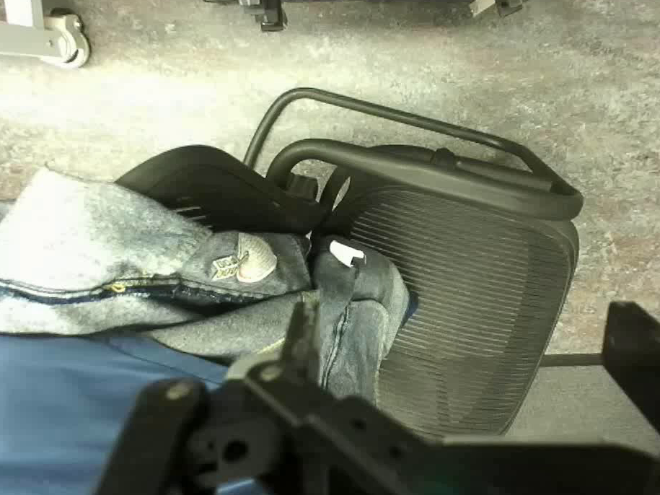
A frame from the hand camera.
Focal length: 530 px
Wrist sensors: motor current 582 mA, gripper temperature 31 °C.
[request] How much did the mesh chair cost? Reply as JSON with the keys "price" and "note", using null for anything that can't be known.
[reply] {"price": null, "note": "The photo doesn't show what the chair cost, so I can't tell."}
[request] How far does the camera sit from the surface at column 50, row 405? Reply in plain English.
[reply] That's 34.0 cm.
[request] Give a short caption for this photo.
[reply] Denim draped by a mesh chair
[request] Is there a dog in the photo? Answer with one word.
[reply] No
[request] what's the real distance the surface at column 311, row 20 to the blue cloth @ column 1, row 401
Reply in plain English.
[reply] Around 100.7 cm.
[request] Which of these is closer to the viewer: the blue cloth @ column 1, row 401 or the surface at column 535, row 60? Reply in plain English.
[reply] The closer one is the blue cloth @ column 1, row 401.
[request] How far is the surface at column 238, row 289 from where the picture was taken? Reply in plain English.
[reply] It's 42.4 cm away.
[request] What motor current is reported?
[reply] 582 mA
